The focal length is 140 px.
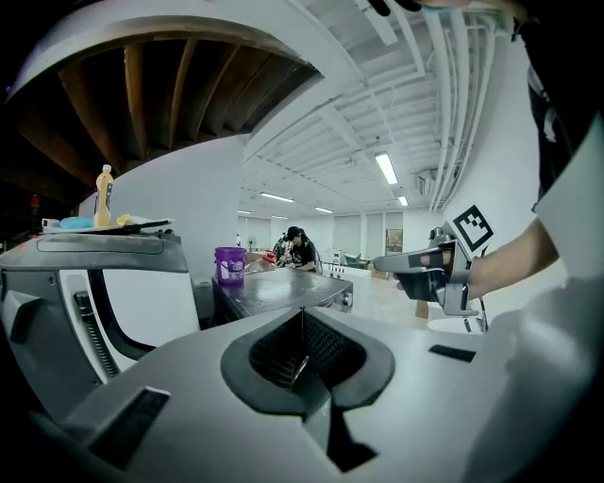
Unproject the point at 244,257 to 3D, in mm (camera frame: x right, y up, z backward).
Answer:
(-292, -87, -705)

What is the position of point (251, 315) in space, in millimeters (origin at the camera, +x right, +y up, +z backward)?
(-150, -226, -386)

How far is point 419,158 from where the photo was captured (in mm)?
2027

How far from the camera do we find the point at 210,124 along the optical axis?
111.1 centimetres

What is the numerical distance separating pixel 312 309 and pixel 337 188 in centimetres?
441.2

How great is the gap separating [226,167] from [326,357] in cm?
201.8

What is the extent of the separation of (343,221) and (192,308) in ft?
17.416

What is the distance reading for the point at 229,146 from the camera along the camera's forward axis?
4.965 ft

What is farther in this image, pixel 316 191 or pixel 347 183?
pixel 316 191

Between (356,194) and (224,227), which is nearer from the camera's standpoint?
(224,227)

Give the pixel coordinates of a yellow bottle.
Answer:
(104, 193)

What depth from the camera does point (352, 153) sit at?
201.0 centimetres

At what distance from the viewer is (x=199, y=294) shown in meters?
1.005

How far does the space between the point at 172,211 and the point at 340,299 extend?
5.421ft

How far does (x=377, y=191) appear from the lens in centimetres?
403.9

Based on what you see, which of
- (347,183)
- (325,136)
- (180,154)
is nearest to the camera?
(180,154)

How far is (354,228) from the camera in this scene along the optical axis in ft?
16.486

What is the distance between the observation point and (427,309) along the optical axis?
189.7cm
